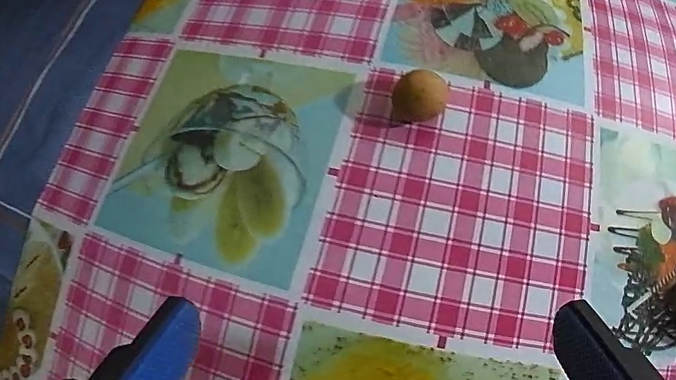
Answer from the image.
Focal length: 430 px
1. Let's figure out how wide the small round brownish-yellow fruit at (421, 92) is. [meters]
Somewhere near 0.026 meters.
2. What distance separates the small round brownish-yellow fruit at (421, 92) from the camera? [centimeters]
Depth: 19.0 centimeters.
